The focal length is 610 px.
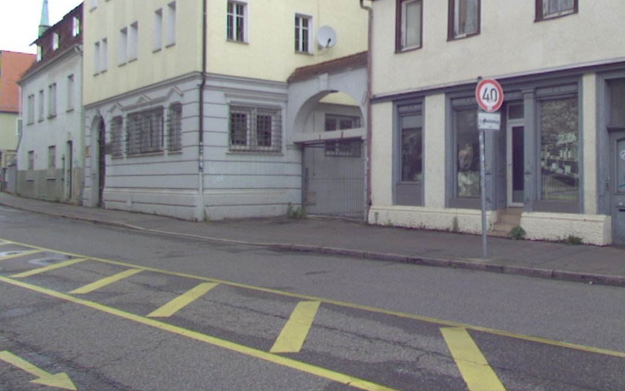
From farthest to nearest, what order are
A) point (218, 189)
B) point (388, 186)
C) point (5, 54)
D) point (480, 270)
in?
point (5, 54) > point (218, 189) > point (388, 186) > point (480, 270)

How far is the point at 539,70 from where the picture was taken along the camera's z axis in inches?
504

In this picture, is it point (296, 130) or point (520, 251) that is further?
point (296, 130)

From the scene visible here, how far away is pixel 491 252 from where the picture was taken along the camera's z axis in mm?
11436

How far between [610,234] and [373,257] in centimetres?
481

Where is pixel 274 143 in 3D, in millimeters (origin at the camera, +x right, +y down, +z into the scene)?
(-1264, -1742, 21370)

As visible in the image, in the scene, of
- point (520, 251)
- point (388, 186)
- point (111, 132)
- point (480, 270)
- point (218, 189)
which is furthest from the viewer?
point (111, 132)

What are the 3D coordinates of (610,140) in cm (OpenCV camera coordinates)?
(606, -108, 1170)

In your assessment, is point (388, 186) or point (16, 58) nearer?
point (388, 186)

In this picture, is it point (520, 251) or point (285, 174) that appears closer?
point (520, 251)

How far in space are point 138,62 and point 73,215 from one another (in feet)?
20.3

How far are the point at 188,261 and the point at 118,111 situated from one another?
15584 millimetres

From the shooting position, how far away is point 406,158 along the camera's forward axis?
16.7 meters

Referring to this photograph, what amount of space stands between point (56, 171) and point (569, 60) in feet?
92.3

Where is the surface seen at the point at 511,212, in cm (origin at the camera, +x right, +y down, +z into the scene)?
(476, 41, 1416)

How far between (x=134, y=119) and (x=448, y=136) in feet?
45.1

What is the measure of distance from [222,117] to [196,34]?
260 cm

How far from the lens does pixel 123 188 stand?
985 inches

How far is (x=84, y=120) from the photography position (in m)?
29.8

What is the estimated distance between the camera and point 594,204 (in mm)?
11874

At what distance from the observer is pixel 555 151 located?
42.0 feet

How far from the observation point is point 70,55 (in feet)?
100

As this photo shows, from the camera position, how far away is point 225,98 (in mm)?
20118
